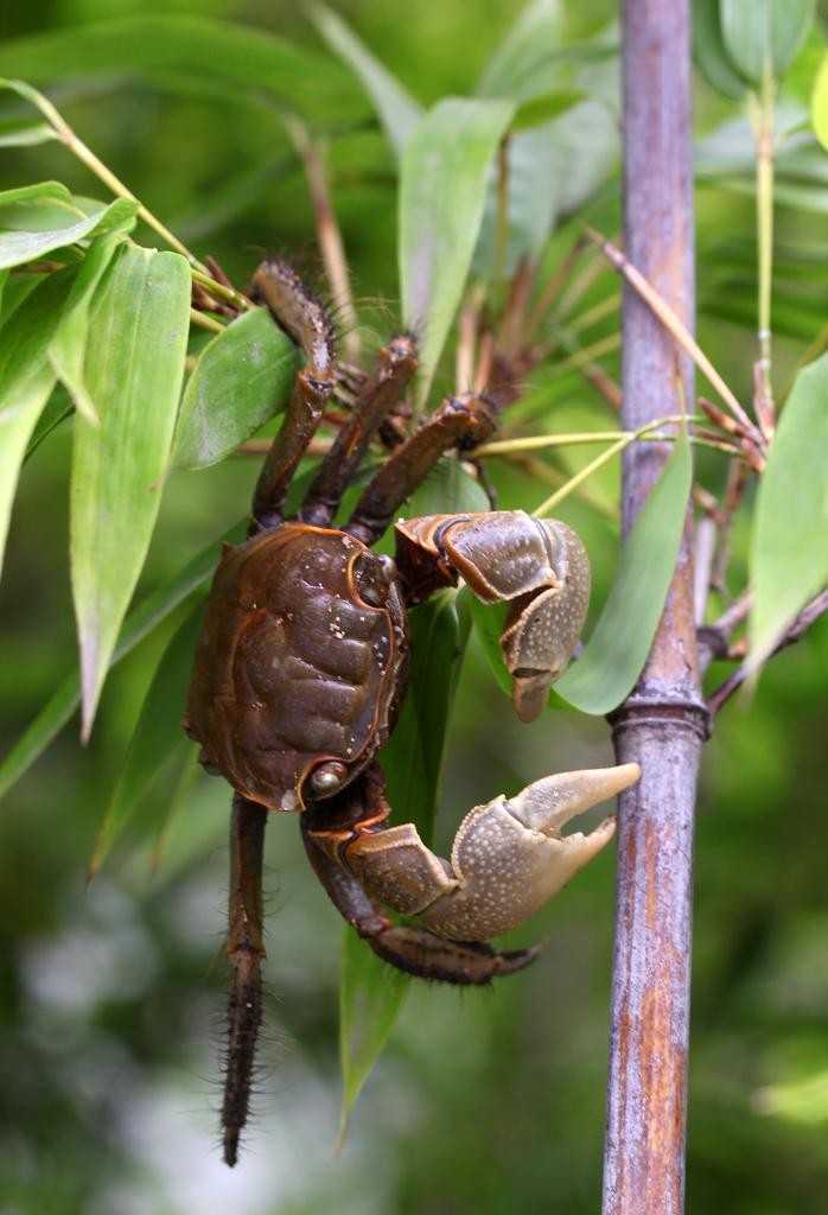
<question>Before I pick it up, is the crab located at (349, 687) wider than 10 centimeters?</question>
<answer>no</answer>
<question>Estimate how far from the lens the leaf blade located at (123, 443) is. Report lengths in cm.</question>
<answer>28.0 centimeters</answer>
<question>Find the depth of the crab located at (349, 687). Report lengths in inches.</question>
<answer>12.0 inches</answer>
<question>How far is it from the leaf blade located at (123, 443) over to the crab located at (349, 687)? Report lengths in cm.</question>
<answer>4.5 centimeters</answer>
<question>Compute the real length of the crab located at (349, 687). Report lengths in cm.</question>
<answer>11.2 centimeters</answer>
